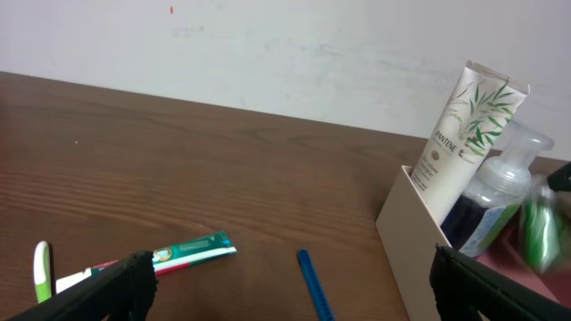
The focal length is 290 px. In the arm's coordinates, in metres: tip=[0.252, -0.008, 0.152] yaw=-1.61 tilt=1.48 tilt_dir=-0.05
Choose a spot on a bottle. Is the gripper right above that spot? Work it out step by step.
Bottle: pixel (488, 203)
Where the gripper would land: below the picture
Gap right in the picture ≈ 0.211 m
Gap up in the picture ≈ 0.154 m
Picture right, in the arm's axes = (cos(yaw), sin(yaw)) = (cos(-1.61), sin(-1.61)) = (-0.039, -0.999)
Picture up, in the arm's axes = (-sin(yaw), cos(yaw)) = (0.999, -0.039)
Move = gap right × picture right + gap up × picture up = 0.211 × (-0.039, -0.999) + 0.154 × (0.999, -0.039) = (0.146, -0.217) m
Goal = tip + move = (0.252, -0.008) + (0.146, -0.217) = (0.398, -0.225) m
Length of the move = √(0.146² + (-0.217)²) = 0.262 m
Lined up (within 0.02 m)? 0.262 ≥ 0.02, so no
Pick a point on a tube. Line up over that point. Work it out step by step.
Tube: pixel (488, 94)
Where the gripper would land: below the picture
Gap right in the picture ≈ 0.160 m
Gap up in the picture ≈ 0.166 m
Picture right, in the arm's axes = (cos(yaw), sin(yaw)) = (cos(-1.61), sin(-1.61)) = (-0.039, -0.999)
Picture up, in the arm's axes = (-sin(yaw), cos(yaw)) = (0.999, -0.039)
Move = gap right × picture right + gap up × picture up = 0.160 × (-0.039, -0.999) + 0.166 × (0.999, -0.039) = (0.160, -0.166) m
Goal = tip + move = (0.252, -0.008) + (0.160, -0.166) = (0.412, -0.174) m
Length of the move = √(0.160² + (-0.166)²) = 0.231 m
Lined up to begin with (within 0.02 m)? 0.231 ≥ 0.02, so no
